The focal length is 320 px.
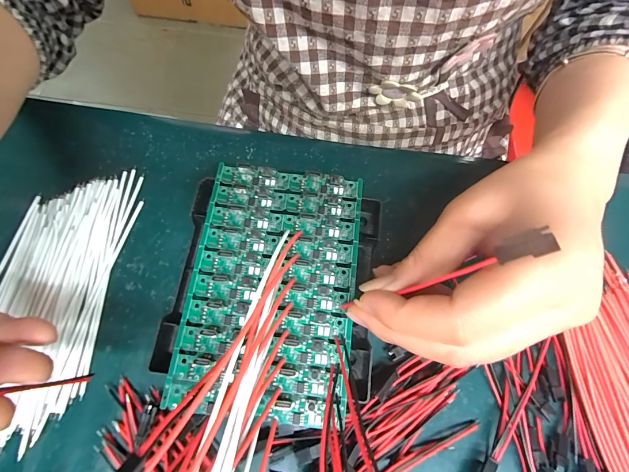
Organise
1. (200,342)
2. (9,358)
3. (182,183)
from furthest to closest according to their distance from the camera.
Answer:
1. (182,183)
2. (200,342)
3. (9,358)

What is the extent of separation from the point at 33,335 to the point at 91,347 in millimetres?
53

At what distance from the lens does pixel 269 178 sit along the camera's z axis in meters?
0.201

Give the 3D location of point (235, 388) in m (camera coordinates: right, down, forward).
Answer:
(-0.035, 0.067, 0.141)

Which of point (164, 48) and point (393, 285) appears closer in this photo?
point (393, 285)

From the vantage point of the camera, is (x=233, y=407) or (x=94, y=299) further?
(x=94, y=299)

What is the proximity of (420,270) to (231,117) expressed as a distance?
0.313 meters

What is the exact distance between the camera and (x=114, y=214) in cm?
21.3

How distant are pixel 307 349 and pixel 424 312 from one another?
0.235ft

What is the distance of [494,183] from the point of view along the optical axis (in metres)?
0.147

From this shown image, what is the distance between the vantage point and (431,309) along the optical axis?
0.400ft

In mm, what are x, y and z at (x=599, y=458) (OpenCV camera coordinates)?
(153, 119, 172)

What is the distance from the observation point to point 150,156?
232mm

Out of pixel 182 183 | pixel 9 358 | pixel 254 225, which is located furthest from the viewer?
pixel 182 183

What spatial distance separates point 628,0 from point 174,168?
324 millimetres

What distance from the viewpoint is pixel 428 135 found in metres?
0.294

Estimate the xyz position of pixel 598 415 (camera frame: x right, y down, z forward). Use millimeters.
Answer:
(158, 100, 178)

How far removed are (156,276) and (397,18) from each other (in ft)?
0.711

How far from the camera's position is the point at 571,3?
234mm

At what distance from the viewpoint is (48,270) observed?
19.2 cm

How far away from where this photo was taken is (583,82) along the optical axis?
0.198 metres

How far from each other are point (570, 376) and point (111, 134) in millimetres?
340

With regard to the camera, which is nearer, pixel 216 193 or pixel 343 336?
pixel 343 336
